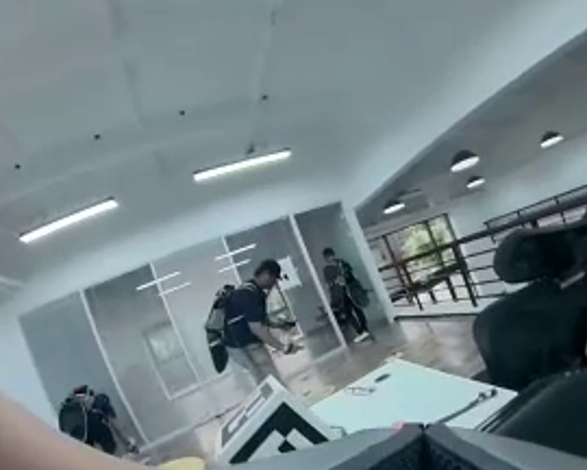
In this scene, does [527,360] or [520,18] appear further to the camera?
[520,18]

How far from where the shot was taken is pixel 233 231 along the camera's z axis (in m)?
5.14

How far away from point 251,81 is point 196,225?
7.030 feet

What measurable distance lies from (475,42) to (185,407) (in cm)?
557.7

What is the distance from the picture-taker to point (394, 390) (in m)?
0.86

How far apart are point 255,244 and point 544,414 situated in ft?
16.47

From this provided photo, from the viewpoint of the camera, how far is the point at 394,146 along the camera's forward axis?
13.451 ft

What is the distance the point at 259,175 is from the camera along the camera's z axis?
17.582 ft

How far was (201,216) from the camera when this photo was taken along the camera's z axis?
5.09 m

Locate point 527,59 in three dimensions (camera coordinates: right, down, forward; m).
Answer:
(1.697, -1.465, 1.998)

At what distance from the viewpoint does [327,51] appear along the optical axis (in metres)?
3.71

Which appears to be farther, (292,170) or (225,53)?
(292,170)

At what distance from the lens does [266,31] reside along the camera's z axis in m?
3.23

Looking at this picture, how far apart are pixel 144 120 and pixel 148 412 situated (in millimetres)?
3693

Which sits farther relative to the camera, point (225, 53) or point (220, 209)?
point (220, 209)

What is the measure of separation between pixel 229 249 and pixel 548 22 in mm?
4693

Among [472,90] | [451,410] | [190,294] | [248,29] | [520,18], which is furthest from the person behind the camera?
[190,294]

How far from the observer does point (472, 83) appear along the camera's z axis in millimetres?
2614

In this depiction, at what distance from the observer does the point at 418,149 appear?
363.2cm

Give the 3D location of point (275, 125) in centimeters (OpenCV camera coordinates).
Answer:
(-32.2, -162.2, 504.4)

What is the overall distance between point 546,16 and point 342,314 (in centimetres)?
463.3

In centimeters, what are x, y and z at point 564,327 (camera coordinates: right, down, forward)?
(70.8, 25.1, 65.8)

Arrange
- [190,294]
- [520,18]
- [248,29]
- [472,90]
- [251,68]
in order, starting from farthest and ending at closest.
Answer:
1. [190,294]
2. [251,68]
3. [248,29]
4. [472,90]
5. [520,18]
